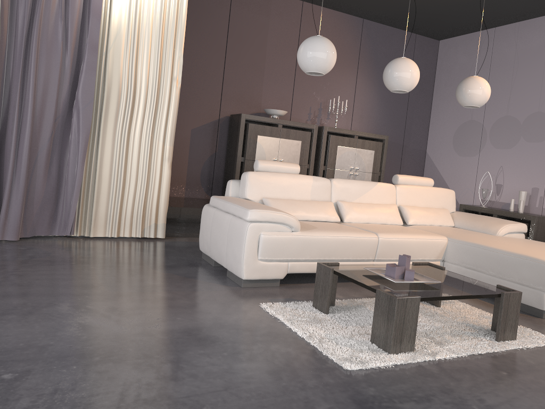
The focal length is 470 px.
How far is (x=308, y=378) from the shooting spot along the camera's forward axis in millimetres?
1901

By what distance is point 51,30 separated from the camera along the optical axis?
379 cm

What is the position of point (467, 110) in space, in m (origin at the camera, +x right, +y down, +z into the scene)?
(2.80, -1.02, 6.79)

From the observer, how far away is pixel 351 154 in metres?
6.30

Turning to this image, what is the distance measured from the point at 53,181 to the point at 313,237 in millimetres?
2263

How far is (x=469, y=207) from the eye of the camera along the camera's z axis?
6.12 m

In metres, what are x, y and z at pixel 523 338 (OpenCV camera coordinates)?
(1.41, 0.89, 2.65)

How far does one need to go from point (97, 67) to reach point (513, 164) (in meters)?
5.09

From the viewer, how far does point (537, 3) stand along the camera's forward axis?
18.0 ft

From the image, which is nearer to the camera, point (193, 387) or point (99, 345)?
point (193, 387)

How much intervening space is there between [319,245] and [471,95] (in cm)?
219

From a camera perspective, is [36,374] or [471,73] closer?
[36,374]

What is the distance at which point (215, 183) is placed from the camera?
5910 mm

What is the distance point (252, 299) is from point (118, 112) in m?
2.26

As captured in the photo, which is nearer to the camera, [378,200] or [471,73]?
[378,200]

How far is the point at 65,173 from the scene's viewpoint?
4.04m

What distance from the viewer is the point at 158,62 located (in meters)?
4.32

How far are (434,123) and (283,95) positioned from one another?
262 centimetres

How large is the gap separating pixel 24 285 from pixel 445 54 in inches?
260

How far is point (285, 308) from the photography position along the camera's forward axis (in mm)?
2751

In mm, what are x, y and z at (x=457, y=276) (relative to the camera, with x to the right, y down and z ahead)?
(1141, 585, 2908)

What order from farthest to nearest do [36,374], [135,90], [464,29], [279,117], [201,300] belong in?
[464,29], [279,117], [135,90], [201,300], [36,374]

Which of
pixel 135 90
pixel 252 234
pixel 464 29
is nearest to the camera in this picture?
pixel 252 234
